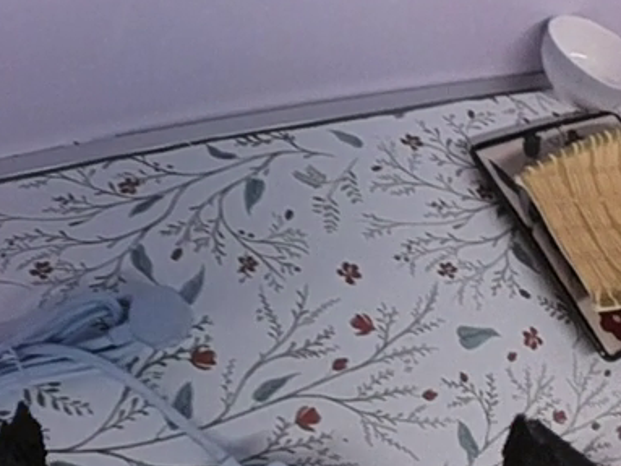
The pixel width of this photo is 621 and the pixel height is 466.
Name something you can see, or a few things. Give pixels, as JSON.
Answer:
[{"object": "coiled pale blue cable", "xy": [2, 364]}]

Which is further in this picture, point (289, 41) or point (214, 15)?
point (289, 41)

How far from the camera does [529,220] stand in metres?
0.414

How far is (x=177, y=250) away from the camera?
374 mm

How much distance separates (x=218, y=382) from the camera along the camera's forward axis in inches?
12.88

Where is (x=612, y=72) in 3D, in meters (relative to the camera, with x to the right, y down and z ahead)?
(0.329, -0.165, 0.521)

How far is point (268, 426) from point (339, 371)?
0.190 feet

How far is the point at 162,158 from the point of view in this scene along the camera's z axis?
418 millimetres

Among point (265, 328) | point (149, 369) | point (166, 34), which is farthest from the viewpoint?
point (166, 34)

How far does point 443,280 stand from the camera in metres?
0.393

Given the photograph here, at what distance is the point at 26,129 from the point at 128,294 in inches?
6.97

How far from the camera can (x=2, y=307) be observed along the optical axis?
32.6cm

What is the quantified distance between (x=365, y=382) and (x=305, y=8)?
277 millimetres

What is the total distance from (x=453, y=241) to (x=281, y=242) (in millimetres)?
132

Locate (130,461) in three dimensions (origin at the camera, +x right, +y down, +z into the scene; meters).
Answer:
(-0.101, 0.134, 0.291)

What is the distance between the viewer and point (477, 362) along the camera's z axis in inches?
14.16

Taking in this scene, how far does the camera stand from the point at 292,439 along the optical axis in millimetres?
315

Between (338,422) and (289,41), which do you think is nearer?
(338,422)
